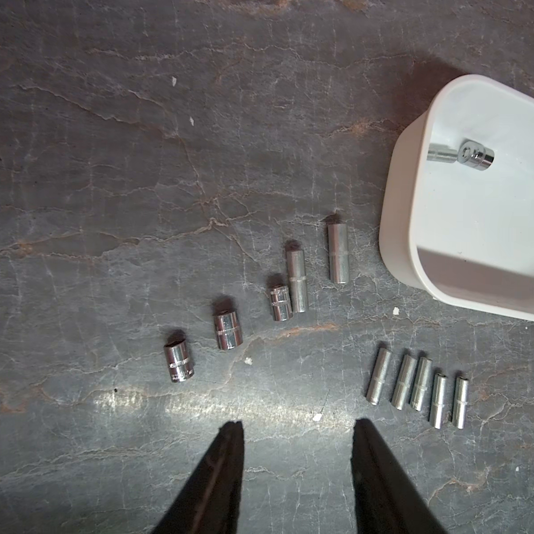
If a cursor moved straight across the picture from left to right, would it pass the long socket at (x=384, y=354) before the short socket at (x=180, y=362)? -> no
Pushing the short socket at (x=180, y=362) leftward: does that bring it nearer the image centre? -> no
